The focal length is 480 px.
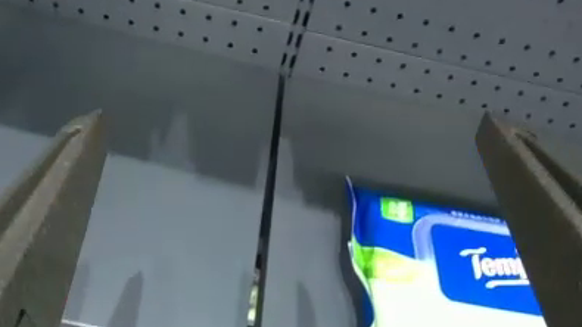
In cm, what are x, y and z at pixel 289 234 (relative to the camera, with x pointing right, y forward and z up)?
(-0.1, 35.5, -5.1)

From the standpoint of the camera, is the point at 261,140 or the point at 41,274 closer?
the point at 41,274

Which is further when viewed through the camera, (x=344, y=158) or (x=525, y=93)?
(x=525, y=93)

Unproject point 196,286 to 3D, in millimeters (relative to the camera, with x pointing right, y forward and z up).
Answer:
(-59, 307, -77)

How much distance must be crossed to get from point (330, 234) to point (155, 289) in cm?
13.3

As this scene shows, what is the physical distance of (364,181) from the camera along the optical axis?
413 mm

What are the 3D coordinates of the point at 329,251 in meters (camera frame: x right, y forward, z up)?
(0.027, 0.355, -0.062)

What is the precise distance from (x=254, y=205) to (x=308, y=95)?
155mm

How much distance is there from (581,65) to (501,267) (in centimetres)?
26.7

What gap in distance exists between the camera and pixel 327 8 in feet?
1.462

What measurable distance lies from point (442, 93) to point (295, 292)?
28.4 centimetres

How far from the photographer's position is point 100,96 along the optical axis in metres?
0.398

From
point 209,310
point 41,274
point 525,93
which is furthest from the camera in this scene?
point 525,93

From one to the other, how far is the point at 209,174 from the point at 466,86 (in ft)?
0.931

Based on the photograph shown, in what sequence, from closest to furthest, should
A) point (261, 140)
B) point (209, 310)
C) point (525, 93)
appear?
point (209, 310) < point (261, 140) < point (525, 93)

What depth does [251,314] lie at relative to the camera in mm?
312

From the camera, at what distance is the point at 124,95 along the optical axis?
40.7cm

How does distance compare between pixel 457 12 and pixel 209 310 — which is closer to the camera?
pixel 209 310

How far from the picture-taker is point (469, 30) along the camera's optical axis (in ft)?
1.502

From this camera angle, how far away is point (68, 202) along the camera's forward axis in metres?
0.094

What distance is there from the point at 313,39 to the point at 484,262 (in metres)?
0.255

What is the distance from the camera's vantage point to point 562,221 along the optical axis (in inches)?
3.70

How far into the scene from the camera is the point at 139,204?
33.8 cm
